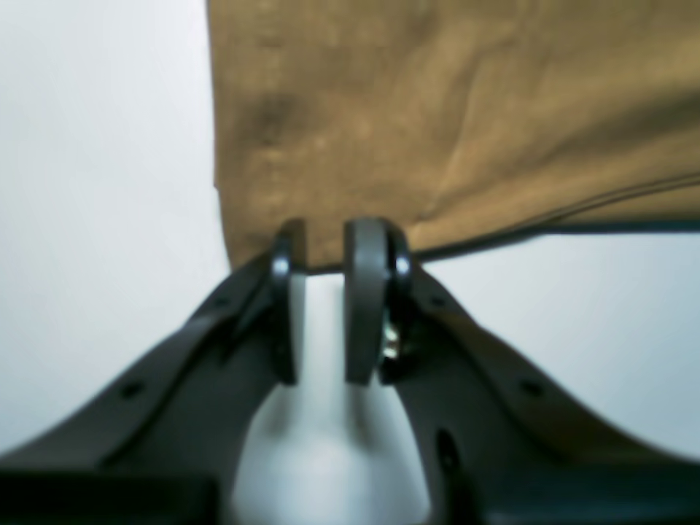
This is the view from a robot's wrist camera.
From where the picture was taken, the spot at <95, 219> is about 13.5 cm away.
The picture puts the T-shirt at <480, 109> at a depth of 14.1 cm.
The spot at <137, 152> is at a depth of 13.5 cm.
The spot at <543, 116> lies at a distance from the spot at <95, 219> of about 16.1 cm.
